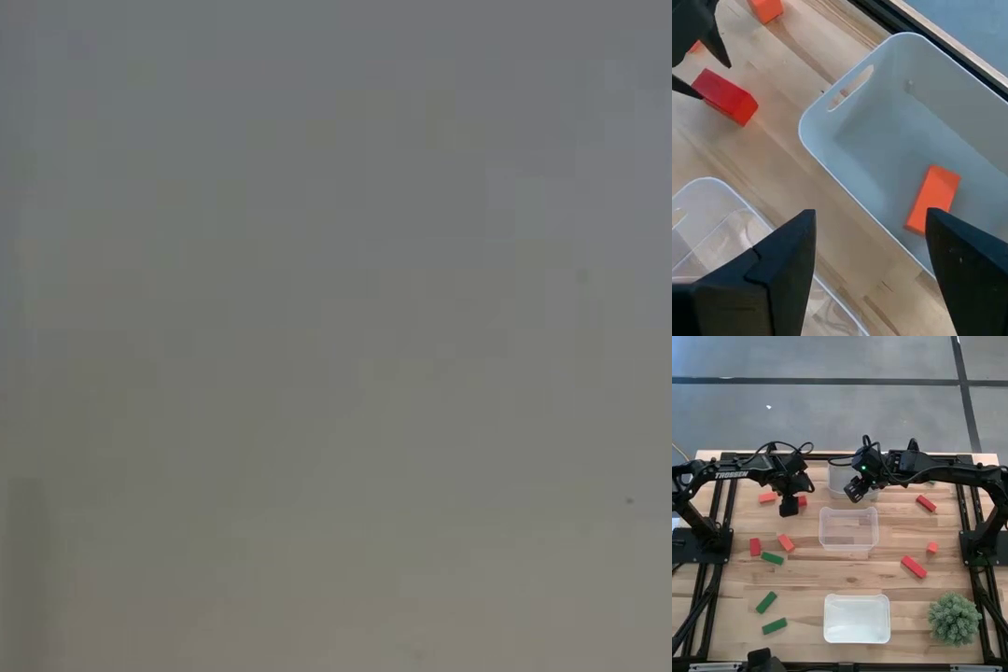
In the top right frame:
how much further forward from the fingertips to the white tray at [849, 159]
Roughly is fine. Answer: Roughly 0.20 m.
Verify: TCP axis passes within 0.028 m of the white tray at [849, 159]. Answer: No
